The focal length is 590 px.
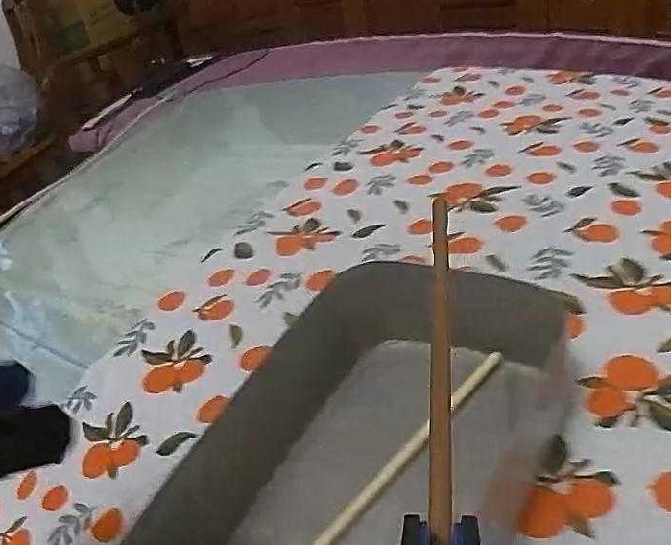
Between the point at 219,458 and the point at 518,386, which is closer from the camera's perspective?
the point at 219,458

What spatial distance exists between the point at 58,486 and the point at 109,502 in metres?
0.050

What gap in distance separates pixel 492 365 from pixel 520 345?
0.76 inches

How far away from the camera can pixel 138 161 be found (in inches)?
30.69

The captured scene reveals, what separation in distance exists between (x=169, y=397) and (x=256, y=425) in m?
0.111

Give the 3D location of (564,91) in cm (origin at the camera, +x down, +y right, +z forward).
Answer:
(-19.9, 22.9, 57.0)

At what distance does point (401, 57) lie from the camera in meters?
1.212

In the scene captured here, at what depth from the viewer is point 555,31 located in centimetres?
117.8

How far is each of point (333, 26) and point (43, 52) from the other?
38.77 inches

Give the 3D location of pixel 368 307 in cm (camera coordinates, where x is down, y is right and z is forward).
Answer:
(1.8, 1.7, 31.0)

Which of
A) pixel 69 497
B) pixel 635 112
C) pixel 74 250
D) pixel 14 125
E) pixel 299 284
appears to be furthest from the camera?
pixel 14 125

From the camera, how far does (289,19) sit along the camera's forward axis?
163.2cm

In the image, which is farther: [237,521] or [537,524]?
[237,521]

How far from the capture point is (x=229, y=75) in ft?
5.062

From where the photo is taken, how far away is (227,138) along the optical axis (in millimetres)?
725

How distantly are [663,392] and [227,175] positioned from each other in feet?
1.613

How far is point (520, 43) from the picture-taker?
1.114 metres

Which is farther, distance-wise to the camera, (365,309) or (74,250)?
(74,250)

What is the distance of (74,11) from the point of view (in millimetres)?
1678

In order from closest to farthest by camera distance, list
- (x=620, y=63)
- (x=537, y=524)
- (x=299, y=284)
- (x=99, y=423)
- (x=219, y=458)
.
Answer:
(x=537, y=524) → (x=219, y=458) → (x=99, y=423) → (x=299, y=284) → (x=620, y=63)

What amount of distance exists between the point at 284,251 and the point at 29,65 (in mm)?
1900

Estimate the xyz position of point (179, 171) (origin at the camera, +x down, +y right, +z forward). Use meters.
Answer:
(-0.126, -0.189, 0.691)

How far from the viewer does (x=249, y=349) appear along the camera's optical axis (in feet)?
1.195
